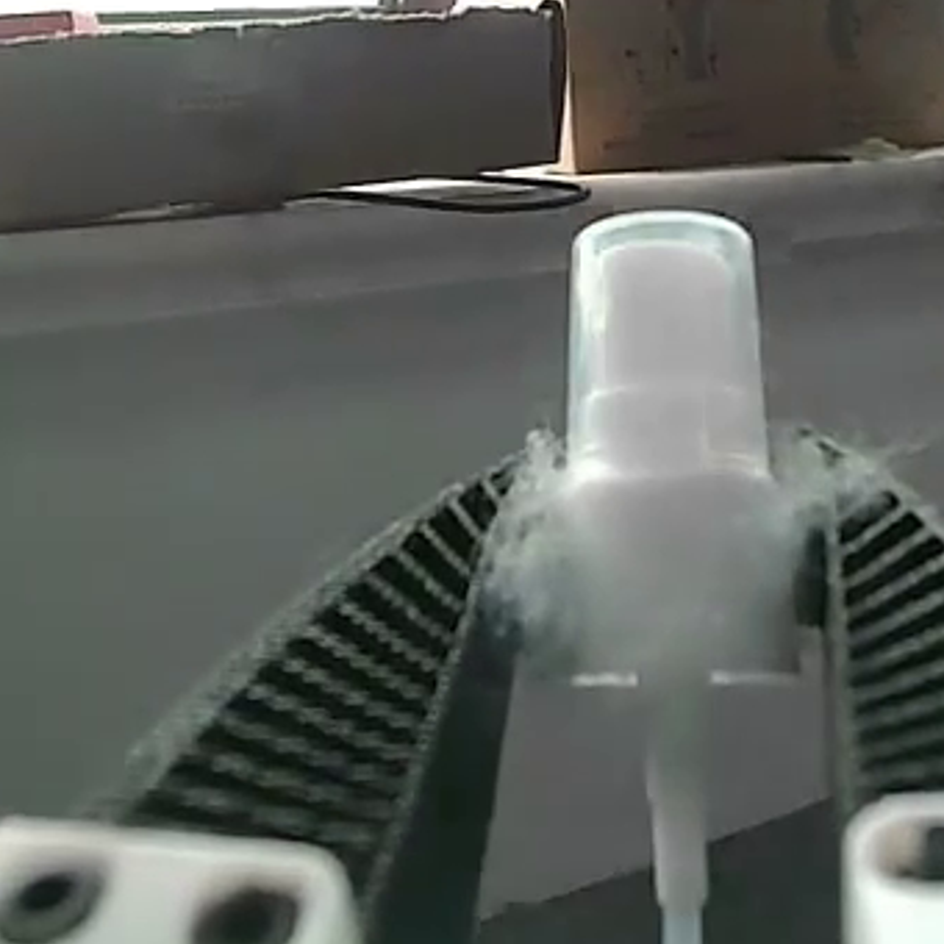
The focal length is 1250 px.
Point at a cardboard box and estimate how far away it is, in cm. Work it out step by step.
Pixel: (68, 129)
Edge pixels: (233, 26), (247, 206)
Apparent size = sqrt((247 - 233)^2 + (206 - 26)^2) = 181 px
True size: about 5.7 cm
Distance from the camera = focal length * true size / apparent size = 1250 * 5.7 / 181 = 39.4 cm
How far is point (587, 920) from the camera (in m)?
0.48
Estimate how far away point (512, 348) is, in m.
0.47
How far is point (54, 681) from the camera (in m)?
0.41
